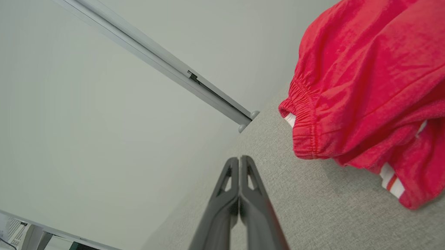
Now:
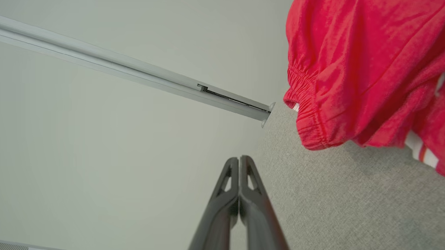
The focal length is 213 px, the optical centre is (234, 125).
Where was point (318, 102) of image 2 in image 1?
[318, 116]
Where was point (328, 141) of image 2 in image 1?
[317, 152]
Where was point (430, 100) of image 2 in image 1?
[411, 140]
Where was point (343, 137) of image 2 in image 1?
[331, 152]
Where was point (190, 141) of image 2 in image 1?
[164, 125]
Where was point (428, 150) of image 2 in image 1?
[397, 181]
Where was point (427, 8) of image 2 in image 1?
[430, 63]
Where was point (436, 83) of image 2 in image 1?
[419, 127]
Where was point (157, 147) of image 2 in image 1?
[128, 121]
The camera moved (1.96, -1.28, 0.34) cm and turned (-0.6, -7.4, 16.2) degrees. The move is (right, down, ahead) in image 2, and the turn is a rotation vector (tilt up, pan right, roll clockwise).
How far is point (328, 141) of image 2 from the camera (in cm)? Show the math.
Same point in image 1: (317, 152)
Lens distortion: small
With the camera's turn undone = (317, 152) rotated by (0.6, 7.4, -16.2) degrees = (354, 122)
Shift in x = 354 − 328 = 26 px
Pixels from centre = 354 − 234 = 120 px
Depth = (focal length × move right − pixels from centre × move ahead) / shift = (213 × 1.96 − 120 × 0.34) / 26 = (417.48 − 40.8) / 26 = 376.68 / 26 = 14.5 cm
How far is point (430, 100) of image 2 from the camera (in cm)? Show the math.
Same point in image 1: (411, 140)
Lens distortion: too large to triangulate
Depth by eye ≈ 12.6 cm
